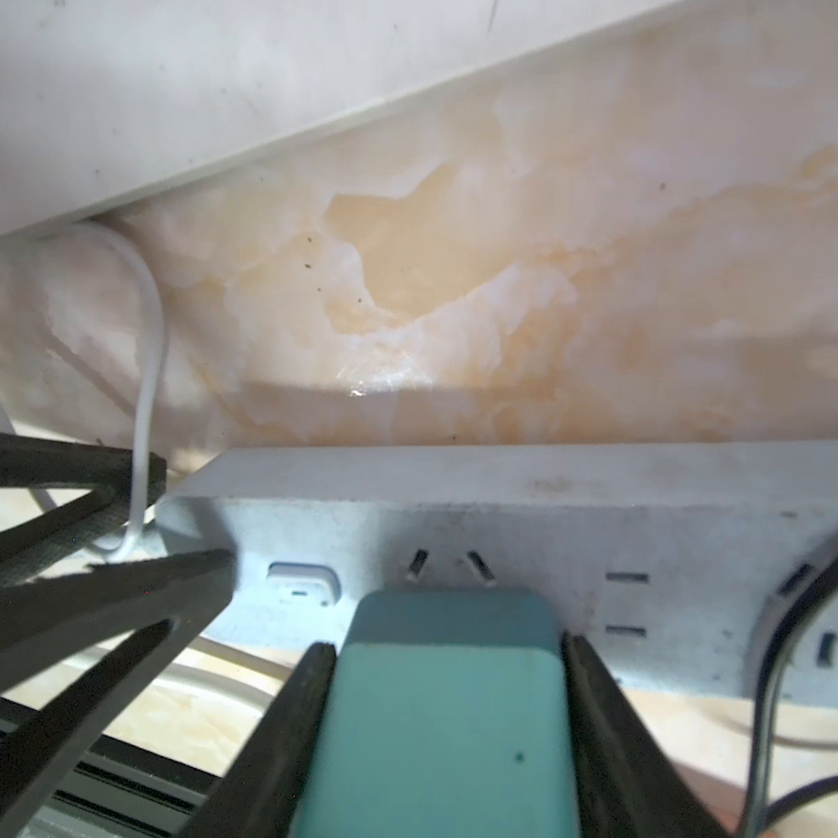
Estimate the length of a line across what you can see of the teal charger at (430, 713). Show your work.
Actual span ≈ 4.0 cm
Endpoints: (324, 713), (568, 713)
Apparent span = 568 − 324 = 244 px
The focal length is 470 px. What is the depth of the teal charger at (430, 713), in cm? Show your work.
Distance = focal length × actual span ÷ apparent span = 470 × 4.0 ÷ 244 = 7.7 cm
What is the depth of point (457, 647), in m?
0.084
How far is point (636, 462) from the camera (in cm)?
10.3
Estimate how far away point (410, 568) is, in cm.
10.5
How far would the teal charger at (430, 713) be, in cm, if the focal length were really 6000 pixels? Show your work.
Distance = focal length × actual span ÷ apparent span = 6000 × 4.0 ÷ 244 = 98.4 cm
